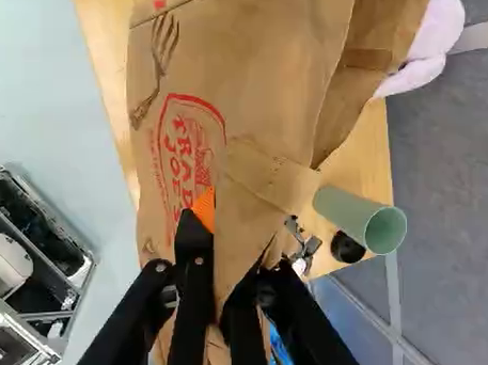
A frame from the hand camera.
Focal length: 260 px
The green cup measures 0.076 m across.
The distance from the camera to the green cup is 0.479 m.
